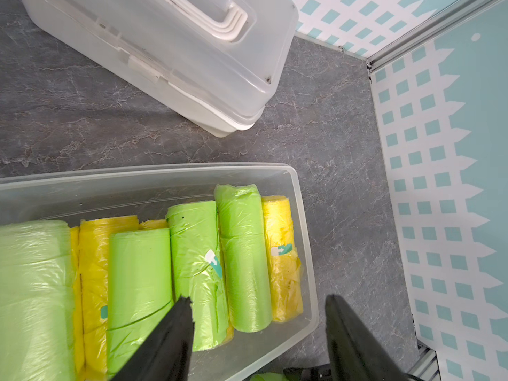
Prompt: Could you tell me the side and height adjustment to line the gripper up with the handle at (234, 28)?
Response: 22 millimeters to the left; 109 millimeters up

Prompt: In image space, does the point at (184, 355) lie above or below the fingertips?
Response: below

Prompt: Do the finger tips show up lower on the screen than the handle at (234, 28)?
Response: yes

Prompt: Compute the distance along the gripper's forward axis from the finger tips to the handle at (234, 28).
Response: 208 millimeters

